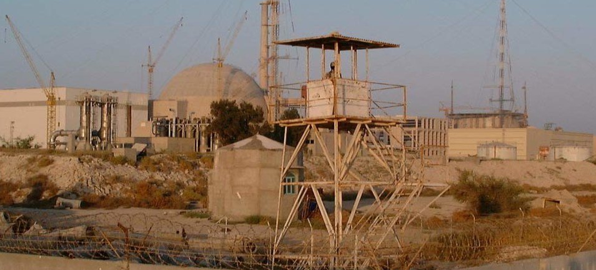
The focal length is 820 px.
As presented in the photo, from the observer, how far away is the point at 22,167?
1869 inches

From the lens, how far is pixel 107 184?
4480 centimetres

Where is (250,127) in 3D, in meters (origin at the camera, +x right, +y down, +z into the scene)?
(-3.67, -0.60, 63.23)

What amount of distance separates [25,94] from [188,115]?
47.6ft

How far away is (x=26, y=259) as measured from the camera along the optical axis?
14.4 metres

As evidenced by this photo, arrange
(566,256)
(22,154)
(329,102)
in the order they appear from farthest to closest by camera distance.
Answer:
1. (22,154)
2. (329,102)
3. (566,256)

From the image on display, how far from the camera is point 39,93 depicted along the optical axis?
7062cm

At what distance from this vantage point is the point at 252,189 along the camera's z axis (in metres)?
33.0

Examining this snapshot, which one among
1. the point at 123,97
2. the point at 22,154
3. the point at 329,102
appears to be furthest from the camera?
the point at 123,97

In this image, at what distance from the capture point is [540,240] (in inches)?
670

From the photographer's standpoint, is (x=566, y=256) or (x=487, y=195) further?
(x=487, y=195)

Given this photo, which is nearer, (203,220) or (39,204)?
(203,220)

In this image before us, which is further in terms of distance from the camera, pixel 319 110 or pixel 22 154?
pixel 22 154

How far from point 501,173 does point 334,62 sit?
49.1 metres

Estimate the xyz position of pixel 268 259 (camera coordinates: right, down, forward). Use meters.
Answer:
(-0.51, 2.21, 14.52)

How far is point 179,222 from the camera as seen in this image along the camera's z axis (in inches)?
1243

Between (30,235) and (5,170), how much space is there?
1247 inches

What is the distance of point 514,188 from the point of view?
132 feet

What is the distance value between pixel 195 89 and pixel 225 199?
47.6 m

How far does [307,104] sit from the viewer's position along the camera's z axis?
61.4ft

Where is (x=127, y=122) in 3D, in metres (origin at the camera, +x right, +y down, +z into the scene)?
(-15.31, -1.15, 74.31)

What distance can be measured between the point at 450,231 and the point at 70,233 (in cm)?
878

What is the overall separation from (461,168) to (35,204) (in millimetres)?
35134
